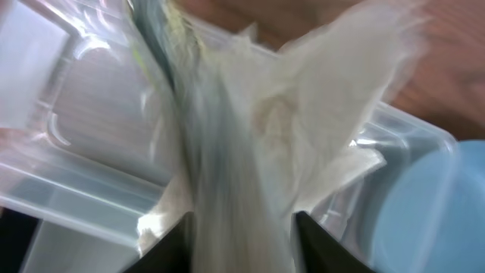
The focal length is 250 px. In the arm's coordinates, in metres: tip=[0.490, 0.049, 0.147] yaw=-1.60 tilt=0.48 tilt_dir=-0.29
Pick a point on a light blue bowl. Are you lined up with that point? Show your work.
Light blue bowl: pixel (411, 249)
Spot straight below the gripper: (222, 172)
Error right in the image ≈ 0.208 m
Error up in the image ≈ -0.087 m
Image right, in the arm's axes = (cos(yaw), sin(yaw)) = (cos(-1.60), sin(-1.60)) = (-0.029, -1.000)
Image up, in the arm's axes = (-sin(yaw), cos(yaw)) = (1.000, -0.029)
Move = error right · image right + error up · image up = 0.208 · (-0.029, -1.000) + (-0.087) · (1.000, -0.029) = (-0.093, -0.205) m
Target = tip + move = (0.490, 0.049) + (-0.093, -0.205) = (0.397, -0.156) m
Length of the move = √((-0.093)² + (-0.205)²) = 0.225 m
Lined up (within 0.02 m)? 0.225 ≥ 0.02, so no
